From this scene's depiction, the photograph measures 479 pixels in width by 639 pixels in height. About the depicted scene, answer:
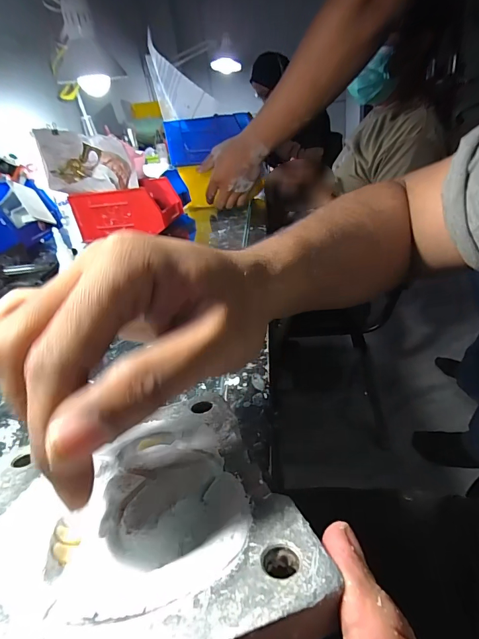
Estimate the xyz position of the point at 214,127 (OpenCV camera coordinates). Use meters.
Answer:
(-0.050, -0.372, 0.720)

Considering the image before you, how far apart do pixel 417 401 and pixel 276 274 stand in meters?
1.26

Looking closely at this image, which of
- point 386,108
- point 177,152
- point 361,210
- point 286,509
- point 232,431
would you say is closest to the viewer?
point 286,509

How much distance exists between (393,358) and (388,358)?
0.02 meters

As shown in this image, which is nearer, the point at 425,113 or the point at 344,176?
the point at 425,113

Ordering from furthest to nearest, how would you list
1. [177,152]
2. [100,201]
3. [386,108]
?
[386,108] > [177,152] > [100,201]

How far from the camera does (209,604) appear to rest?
103mm

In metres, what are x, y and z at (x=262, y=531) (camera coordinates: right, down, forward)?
(0.008, 0.071, 0.124)

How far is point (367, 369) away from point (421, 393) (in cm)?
19.1

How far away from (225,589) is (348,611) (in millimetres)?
34

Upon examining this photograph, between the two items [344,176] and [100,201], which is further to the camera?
[344,176]

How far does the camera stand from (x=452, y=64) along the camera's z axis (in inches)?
72.39

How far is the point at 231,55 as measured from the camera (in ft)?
6.36

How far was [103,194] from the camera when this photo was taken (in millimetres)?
615

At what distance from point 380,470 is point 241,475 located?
105.7 centimetres

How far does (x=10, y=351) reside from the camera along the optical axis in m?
0.12

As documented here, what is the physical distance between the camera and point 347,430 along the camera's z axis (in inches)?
47.61

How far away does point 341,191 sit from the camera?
93.2 cm

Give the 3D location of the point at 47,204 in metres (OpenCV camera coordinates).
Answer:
(-0.347, -0.207, 0.670)

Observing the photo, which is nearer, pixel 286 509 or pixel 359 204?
pixel 286 509

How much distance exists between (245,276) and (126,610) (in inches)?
4.96

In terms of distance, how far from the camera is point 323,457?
1123 mm

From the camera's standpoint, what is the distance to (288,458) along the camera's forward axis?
3.659 feet
